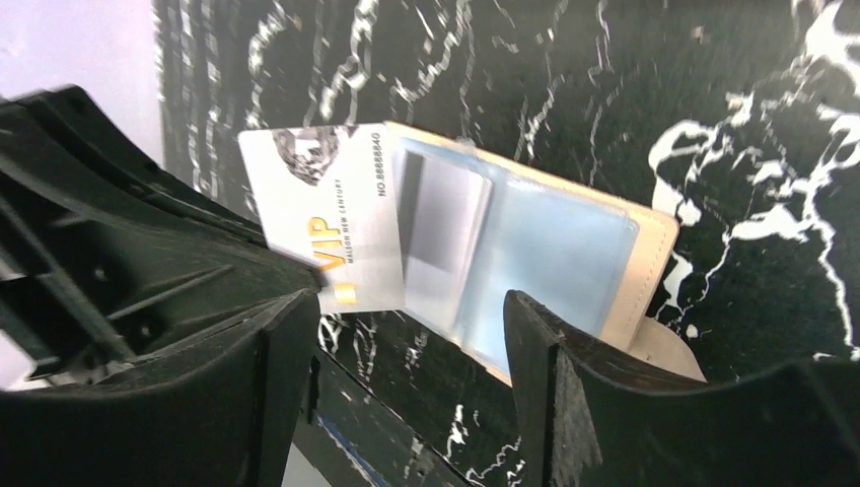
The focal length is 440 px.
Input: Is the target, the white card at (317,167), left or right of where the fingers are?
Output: left
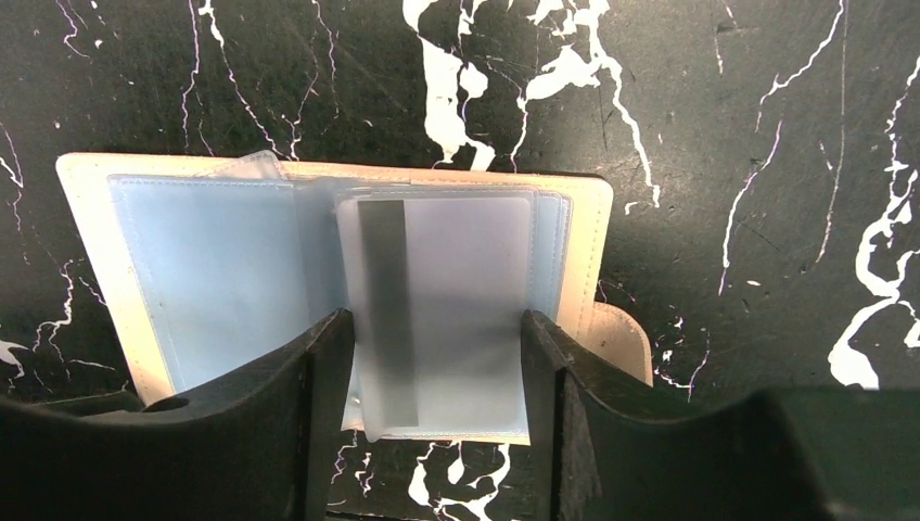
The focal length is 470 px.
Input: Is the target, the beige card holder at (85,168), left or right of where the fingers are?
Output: left
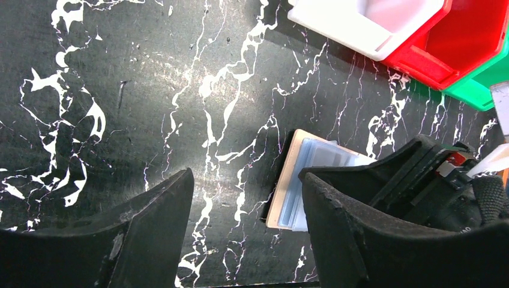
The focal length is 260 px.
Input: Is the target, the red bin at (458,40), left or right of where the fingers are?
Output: right
